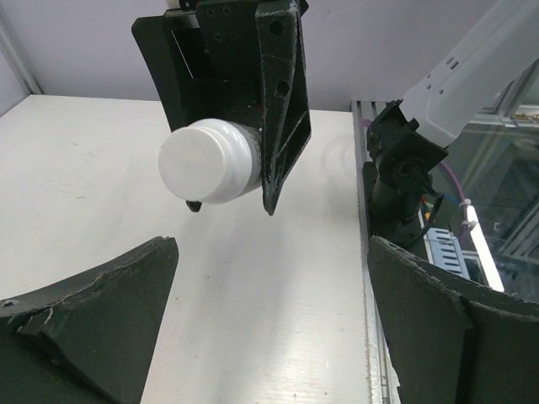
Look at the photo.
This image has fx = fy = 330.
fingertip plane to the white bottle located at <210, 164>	41 mm
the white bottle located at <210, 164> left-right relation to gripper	left
